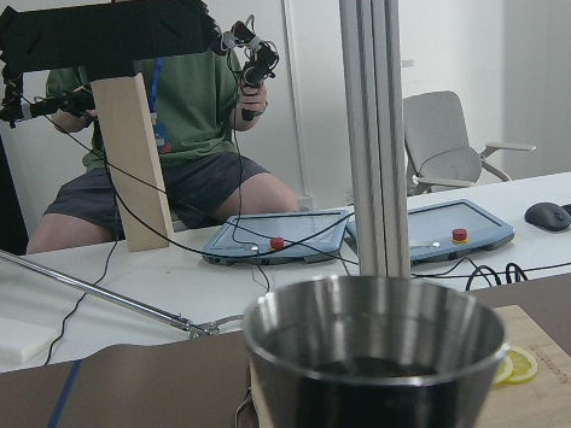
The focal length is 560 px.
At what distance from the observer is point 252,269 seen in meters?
1.153

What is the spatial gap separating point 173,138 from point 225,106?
199mm

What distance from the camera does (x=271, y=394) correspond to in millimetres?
250

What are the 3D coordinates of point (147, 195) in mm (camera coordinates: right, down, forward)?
(-309, -41, 1281)

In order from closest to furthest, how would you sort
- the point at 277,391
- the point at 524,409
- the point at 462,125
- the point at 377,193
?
the point at 277,391 < the point at 524,409 < the point at 377,193 < the point at 462,125

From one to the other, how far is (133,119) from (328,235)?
0.492 meters

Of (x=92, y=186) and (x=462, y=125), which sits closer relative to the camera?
(x=92, y=186)

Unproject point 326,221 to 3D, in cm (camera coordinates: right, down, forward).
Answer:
(9.3, 1.6, 126.5)

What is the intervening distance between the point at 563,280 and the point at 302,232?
0.583 metres

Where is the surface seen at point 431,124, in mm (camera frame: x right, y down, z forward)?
(570, -349, 2159)

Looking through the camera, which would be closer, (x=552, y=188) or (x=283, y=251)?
(x=283, y=251)

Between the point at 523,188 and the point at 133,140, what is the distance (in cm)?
95.1

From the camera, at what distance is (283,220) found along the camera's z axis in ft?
4.273

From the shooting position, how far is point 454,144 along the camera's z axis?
2259 millimetres

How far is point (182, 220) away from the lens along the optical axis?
1.602 meters

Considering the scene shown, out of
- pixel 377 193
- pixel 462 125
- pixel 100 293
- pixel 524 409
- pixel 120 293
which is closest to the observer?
pixel 524 409

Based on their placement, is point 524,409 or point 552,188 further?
point 552,188

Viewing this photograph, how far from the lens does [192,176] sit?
1.610 m

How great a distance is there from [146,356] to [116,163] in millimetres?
648

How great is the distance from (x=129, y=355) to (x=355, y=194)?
34.4 centimetres

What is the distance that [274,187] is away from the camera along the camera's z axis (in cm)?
152.6

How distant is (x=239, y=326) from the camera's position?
94.8cm

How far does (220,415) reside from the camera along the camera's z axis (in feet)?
1.938
